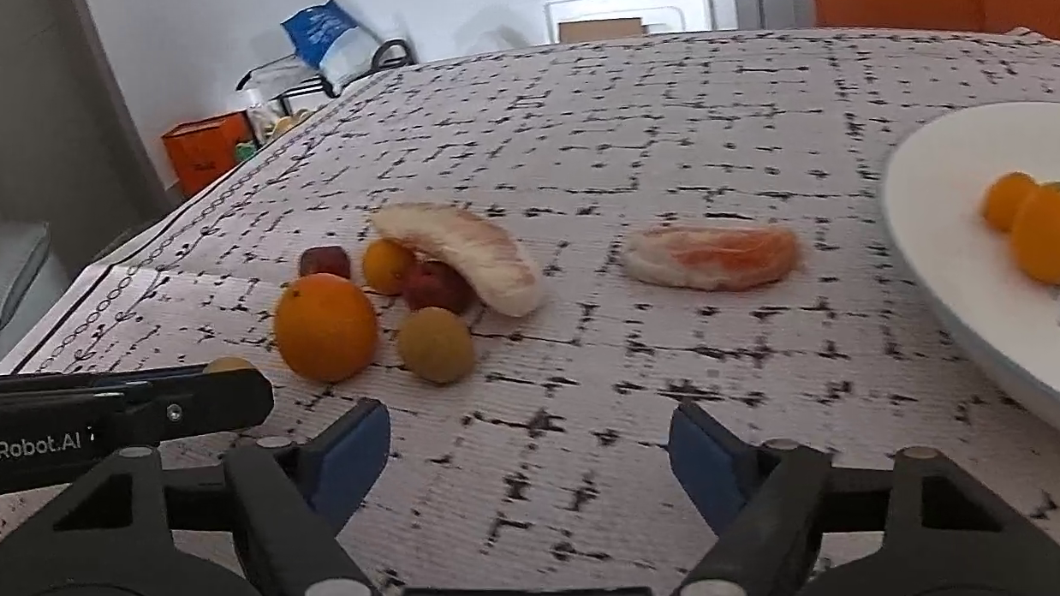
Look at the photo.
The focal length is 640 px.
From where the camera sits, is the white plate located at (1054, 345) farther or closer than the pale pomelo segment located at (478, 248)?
closer
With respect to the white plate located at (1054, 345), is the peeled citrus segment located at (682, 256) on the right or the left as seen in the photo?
left
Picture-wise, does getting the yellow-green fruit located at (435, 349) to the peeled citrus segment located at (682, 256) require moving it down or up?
up
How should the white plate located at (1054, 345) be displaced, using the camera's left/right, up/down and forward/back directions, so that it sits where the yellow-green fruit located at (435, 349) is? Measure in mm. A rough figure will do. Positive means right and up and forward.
[-203, -2, +58]
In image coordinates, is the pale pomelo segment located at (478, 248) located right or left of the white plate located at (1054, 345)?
left
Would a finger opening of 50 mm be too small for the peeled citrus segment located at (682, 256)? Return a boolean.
false
